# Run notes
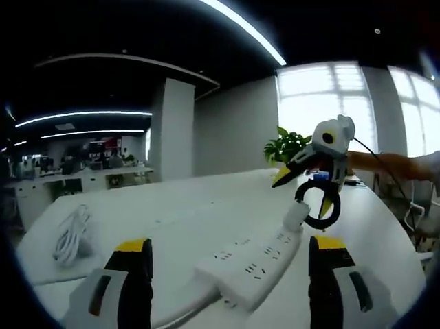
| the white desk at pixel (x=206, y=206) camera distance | 18.1 in |
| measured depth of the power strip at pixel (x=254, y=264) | 6.1 in |
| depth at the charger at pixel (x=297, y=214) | 8.8 in |
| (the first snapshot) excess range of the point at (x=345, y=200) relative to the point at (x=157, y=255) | 9.1 in |
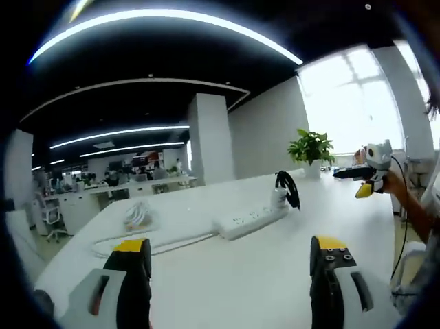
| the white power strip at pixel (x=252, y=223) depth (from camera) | 12.1 in |
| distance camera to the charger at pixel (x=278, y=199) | 14.2 in |
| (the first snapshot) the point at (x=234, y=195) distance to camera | 23.1 in |
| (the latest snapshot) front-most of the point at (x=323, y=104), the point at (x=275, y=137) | The point at (x=323, y=104) |
